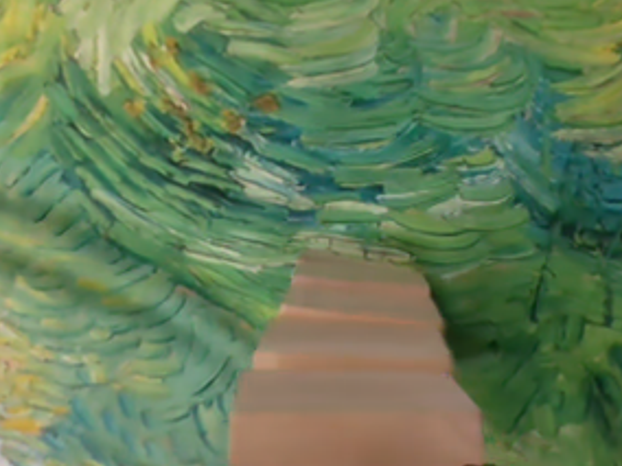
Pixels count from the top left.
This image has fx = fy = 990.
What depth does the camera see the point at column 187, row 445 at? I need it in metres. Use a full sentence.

The point at column 187, row 445 appears at a camera distance of 0.541 metres.

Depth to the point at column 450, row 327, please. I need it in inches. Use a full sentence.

The point at column 450, row 327 has a depth from the camera of 20.8 inches.

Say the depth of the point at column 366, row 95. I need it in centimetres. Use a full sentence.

The point at column 366, row 95 appears at a camera distance of 52.4 centimetres.

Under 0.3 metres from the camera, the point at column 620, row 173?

nope

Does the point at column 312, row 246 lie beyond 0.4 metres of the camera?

yep

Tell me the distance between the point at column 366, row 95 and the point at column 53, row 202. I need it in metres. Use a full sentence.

The straight-line distance between the point at column 366, row 95 and the point at column 53, row 202 is 0.176 metres.

